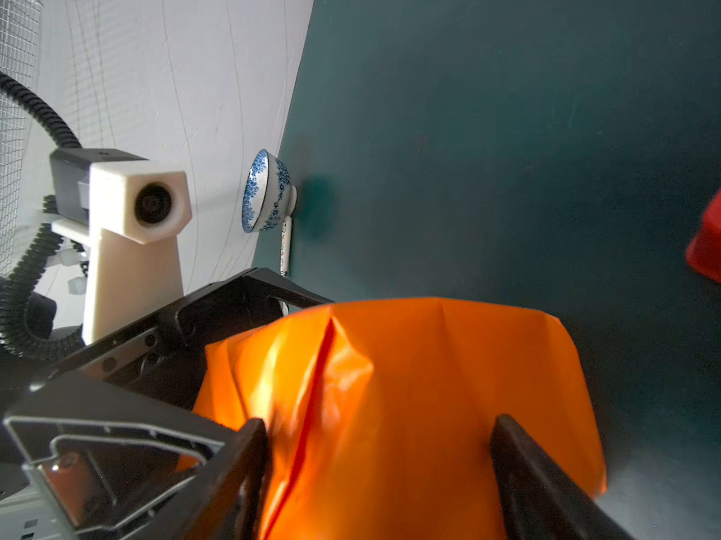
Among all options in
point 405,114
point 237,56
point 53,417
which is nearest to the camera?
point 53,417

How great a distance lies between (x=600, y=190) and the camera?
0.465ft

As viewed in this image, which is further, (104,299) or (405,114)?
(405,114)

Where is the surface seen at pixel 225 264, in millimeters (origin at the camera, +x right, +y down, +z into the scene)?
(-270, -12, 635)

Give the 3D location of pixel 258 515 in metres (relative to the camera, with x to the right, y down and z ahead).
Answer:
(-0.026, 0.060, 0.083)

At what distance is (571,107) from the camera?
0.517 feet

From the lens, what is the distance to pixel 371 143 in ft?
1.047

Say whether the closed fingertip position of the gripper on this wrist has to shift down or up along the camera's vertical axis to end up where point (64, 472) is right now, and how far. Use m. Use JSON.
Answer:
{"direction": "down", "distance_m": 0.019}

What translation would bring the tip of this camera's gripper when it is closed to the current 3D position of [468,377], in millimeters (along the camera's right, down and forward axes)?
(30, -15, 0)

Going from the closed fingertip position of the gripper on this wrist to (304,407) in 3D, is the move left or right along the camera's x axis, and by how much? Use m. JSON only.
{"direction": "left", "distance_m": 0.019}

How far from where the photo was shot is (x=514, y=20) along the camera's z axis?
0.195m

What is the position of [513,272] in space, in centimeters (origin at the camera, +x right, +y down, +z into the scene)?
(9.0, 0.2, 17.3)

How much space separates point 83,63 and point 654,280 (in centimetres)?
68.4

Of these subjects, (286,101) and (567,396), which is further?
(286,101)

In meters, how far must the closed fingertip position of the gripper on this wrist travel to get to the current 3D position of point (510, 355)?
0.056

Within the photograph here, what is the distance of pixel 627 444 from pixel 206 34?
2.265ft

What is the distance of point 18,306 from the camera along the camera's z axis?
163 mm

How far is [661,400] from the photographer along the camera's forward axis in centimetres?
11.5

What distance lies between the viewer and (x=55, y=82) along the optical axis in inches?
17.68

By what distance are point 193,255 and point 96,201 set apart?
1.664 feet

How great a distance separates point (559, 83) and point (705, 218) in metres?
0.133

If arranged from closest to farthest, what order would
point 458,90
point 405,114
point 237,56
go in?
point 458,90, point 405,114, point 237,56

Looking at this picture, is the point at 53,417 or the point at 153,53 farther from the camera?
the point at 153,53

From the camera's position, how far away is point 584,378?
128mm

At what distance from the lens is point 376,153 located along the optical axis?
1.012 feet

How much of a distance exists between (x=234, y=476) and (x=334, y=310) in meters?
0.042

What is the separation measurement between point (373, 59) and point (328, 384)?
36.6 cm
